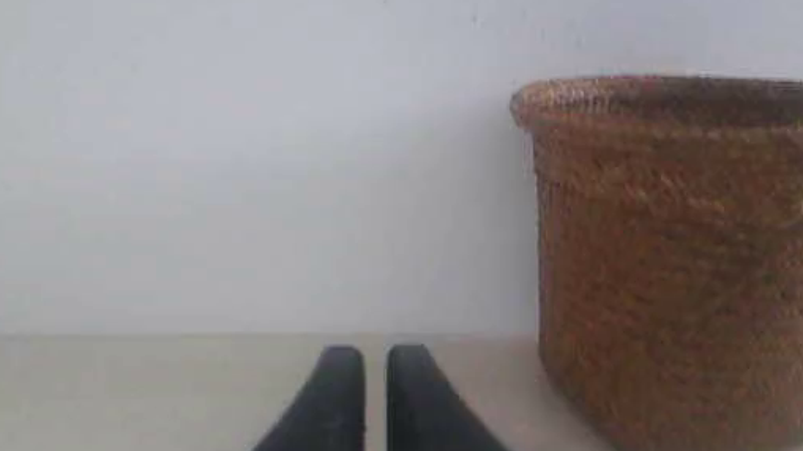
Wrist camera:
The basket @ (699,262) lies roughly 39.6 cm from the fingertips.
